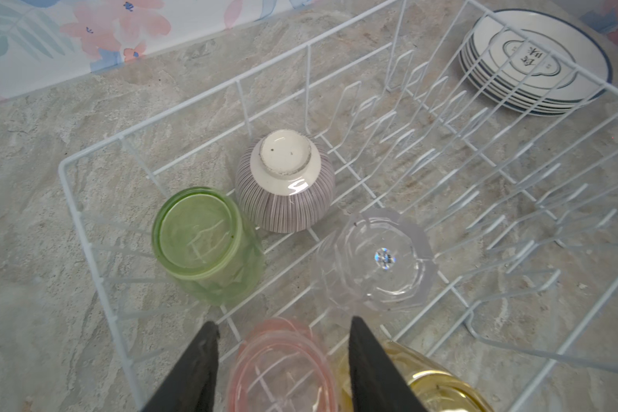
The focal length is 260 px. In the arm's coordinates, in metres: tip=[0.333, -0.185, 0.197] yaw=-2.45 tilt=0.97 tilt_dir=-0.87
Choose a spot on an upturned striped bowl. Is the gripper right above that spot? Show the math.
Upturned striped bowl: pixel (286, 182)
Where the gripper would land: (280, 337)
Offset right in the picture ~ 0.006 m
Offset up in the picture ~ 0.117 m
Picture right, in the arm's axes = (cos(yaw), sin(yaw)) = (cos(-2.45), sin(-2.45)) = (-0.770, -0.638)
Picture up, in the arm's axes = (-sin(yaw), cos(yaw)) = (0.638, -0.770)
Move = offset right * picture right + offset up * picture up = 0.006 * (-0.770, -0.638) + 0.117 * (0.638, -0.770) = (0.070, -0.094) m
New position = tip + move = (0.333, -0.185) + (0.070, -0.094) = (0.403, -0.279) m
Distance to move = sqrt(0.070**2 + (-0.094)**2) = 0.117 m
Lined up (within 0.02 m)? 0.117 >= 0.02, so no
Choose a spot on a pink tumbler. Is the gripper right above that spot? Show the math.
Pink tumbler: pixel (280, 365)
Where the gripper would land: (280, 337)
Offset right in the picture ~ 0.000 m
Offset up in the picture ~ -0.013 m
Picture right, in the arm's axes = (cos(yaw), sin(yaw)) = (cos(-2.45), sin(-2.45)) = (-0.770, -0.638)
Picture up, in the arm's axes = (-sin(yaw), cos(yaw)) = (0.638, -0.770)
Move = offset right * picture right + offset up * picture up = 0.000 * (-0.770, -0.638) + (-0.013) * (0.638, -0.770) = (-0.008, 0.010) m
New position = tip + move = (0.333, -0.185) + (-0.008, 0.010) = (0.325, -0.175) m
Distance to move = sqrt((-0.008)**2 + 0.010**2) = 0.013 m
Lined up (within 0.02 m)? 0.013 < 0.02, so yes
